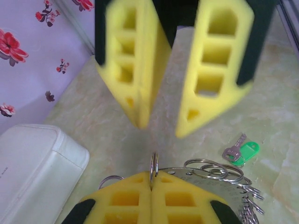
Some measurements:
<question>What's the approach-axis offset to the green key at (242, 152) from the fingertips? [centimetres] Digits only.</question>
<answer>14.5</answer>
<question>The green key at (242, 152) left of the gripper? Write 1 for yes and 0 for no.</question>
<answer>0</answer>
